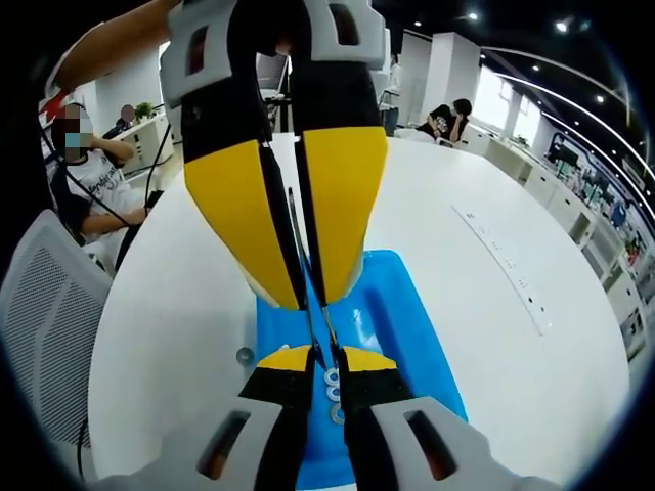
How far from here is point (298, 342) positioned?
0.571 feet

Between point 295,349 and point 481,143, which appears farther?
point 481,143

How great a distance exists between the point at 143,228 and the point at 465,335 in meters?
0.477

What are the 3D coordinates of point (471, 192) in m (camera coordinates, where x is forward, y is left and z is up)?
(0.435, -0.346, 0.141)

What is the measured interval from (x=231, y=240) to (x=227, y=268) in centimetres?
19.8

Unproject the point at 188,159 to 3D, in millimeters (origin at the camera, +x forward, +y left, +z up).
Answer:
(44, 36, 24)

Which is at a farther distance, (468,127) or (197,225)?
(468,127)

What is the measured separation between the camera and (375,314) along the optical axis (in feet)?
0.651

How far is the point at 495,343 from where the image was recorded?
0.175 meters

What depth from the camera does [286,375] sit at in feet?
0.247

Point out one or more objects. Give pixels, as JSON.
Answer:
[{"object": "thin tweezers", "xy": [330, 324]}]

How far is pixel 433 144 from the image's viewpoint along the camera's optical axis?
0.713 m

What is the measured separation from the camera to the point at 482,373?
0.152 m

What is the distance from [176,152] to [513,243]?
13.017 ft

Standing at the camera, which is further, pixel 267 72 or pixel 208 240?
pixel 267 72

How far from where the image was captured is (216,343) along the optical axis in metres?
0.164

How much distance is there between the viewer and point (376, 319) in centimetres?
19.4

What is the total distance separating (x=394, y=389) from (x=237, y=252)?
0.071 meters
